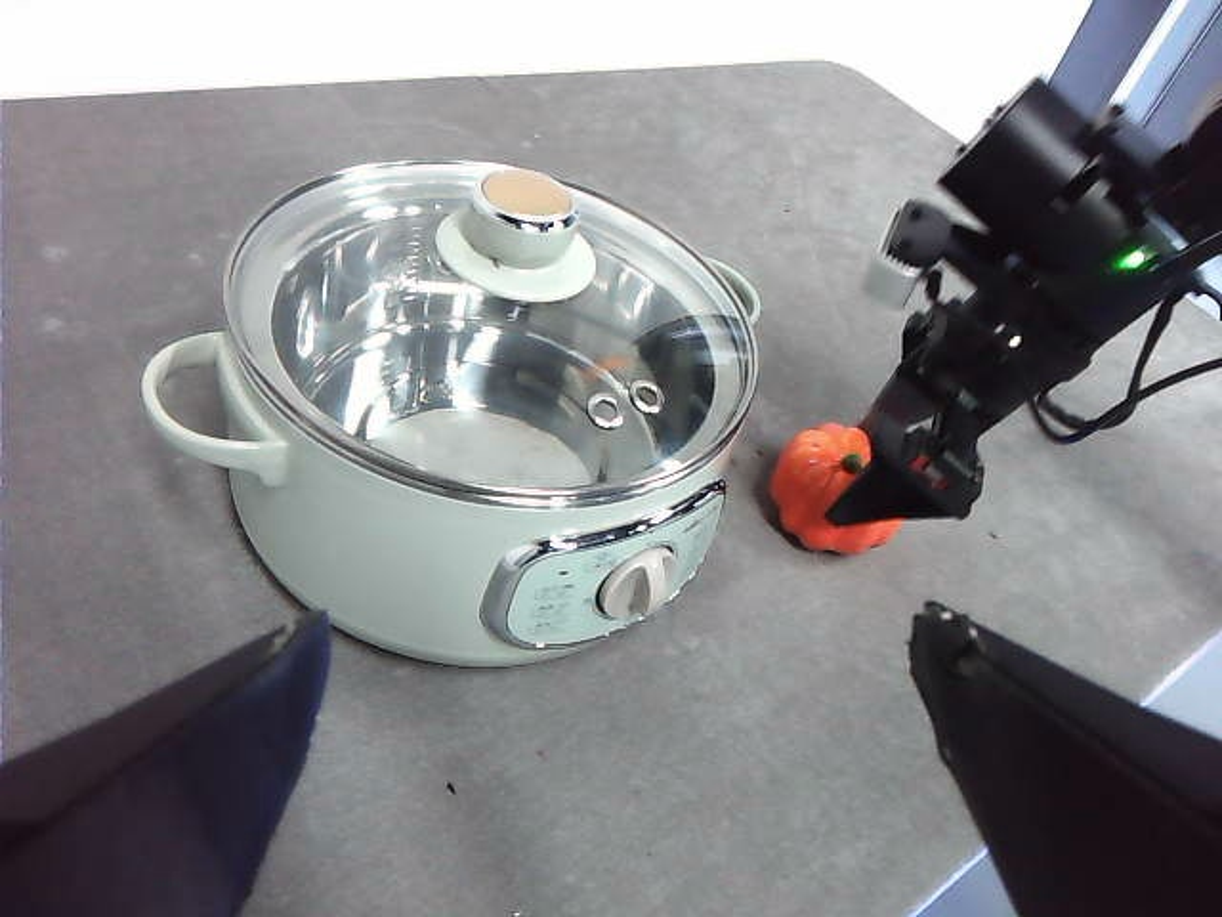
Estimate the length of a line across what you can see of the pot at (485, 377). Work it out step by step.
Actual span ~ 24.1 cm
Edge pixels: (225, 278), (710, 542)
Apparent span = sqrt((710 - 225)**2 + (542 - 278)**2) = 552 px
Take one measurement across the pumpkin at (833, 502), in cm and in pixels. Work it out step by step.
Actual span ~ 8.0 cm
Edge pixels: (803, 430), (855, 553)
Apparent span = sqrt((855 - 803)**2 + (553 - 430)**2) = 134 px
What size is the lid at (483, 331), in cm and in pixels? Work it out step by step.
Actual span ~ 23.8 cm
Edge pixels: (227, 280), (753, 385)
Apparent span = sqrt((753 - 227)**2 + (385 - 280)**2) = 536 px
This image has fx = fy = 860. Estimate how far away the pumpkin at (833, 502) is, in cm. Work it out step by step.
Distance from the camera = focal length * actual span / apparent span = 860 * 8.0 / 134 = 51.3 cm
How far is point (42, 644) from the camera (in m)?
0.387
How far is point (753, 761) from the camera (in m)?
0.426
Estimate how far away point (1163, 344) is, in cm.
80.8
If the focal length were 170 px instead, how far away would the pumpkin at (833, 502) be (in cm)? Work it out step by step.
Distance from the camera = focal length * actual span / apparent span = 170 * 8.0 / 134 = 10.1 cm
